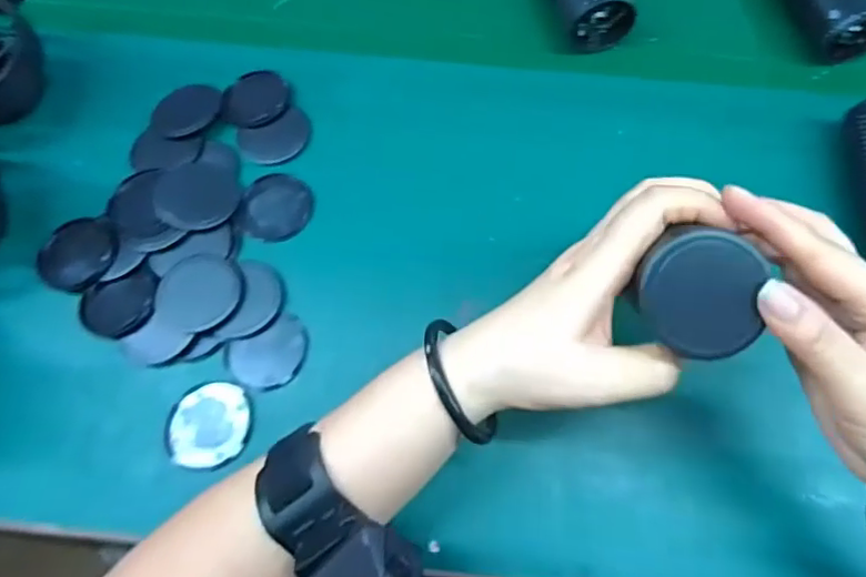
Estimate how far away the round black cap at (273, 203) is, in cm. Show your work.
Edge pixels: (241, 207), (314, 207)
Actual size ≈ 5.0 cm
Size in pixels = 314 - 241 = 73 px
Focal length ≈ 640 px
Depth = focal length · actual size / size in pixels = 640 · 5.0 / 73 = 43.8 cm
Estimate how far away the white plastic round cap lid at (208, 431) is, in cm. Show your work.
Edge pixels: (208, 383), (208, 471)
Actual size ≈ 5.3 cm
Size in pixels = 471 - 383 = 88 px
Depth = focal length · actual size / size in pixels = 640 · 5.3 / 88 = 38.5 cm
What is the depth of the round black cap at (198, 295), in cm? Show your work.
Edge pixels: (155, 295), (243, 295)
Actual size ≈ 5.5 cm
Size in pixels = 243 - 155 = 88 px
Depth = focal length · actual size / size in pixels = 640 · 5.5 / 88 = 40.0 cm
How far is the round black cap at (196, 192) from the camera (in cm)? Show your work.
Edge pixels: (151, 198), (241, 198)
Actual size ≈ 6.1 cm
Size in pixels = 241 - 151 = 90 px
Depth = focal length · actual size / size in pixels = 640 · 6.1 / 90 = 43.4 cm
